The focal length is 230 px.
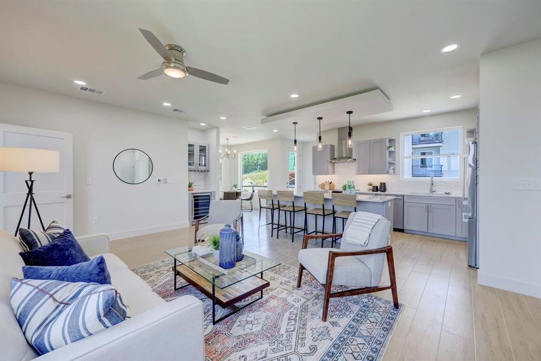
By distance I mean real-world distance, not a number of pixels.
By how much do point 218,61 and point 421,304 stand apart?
3.50 m

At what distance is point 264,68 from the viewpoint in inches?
119

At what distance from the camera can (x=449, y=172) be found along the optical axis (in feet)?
16.9

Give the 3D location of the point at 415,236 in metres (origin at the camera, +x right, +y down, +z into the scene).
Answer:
(3.03, 1.17, 4.74)

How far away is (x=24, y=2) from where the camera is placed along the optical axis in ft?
6.23

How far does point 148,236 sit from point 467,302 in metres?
5.24

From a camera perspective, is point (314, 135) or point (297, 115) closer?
point (297, 115)

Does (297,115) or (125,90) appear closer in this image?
(125,90)

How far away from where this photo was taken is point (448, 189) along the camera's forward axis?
5.12 meters

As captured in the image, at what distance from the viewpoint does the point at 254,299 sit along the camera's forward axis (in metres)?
2.31

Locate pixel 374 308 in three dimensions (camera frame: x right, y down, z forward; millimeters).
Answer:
(1001, 1226, 2180)

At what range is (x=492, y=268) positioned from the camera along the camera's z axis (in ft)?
8.56

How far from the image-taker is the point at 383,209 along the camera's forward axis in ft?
12.9

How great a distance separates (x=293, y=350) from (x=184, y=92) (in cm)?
384

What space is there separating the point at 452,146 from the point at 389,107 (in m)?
2.23

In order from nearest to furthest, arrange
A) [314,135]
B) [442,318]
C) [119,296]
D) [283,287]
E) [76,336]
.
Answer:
1. [76,336]
2. [119,296]
3. [442,318]
4. [283,287]
5. [314,135]

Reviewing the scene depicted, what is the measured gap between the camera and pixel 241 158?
30.9ft

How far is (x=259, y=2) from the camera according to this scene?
1.89 metres

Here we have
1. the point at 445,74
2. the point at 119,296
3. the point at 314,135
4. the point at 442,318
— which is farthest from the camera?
the point at 314,135

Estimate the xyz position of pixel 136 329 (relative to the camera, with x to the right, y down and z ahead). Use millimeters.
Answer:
(-568, 629, 960)

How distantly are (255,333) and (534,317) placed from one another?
8.24 feet

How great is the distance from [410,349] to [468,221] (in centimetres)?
256

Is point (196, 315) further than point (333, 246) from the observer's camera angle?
No
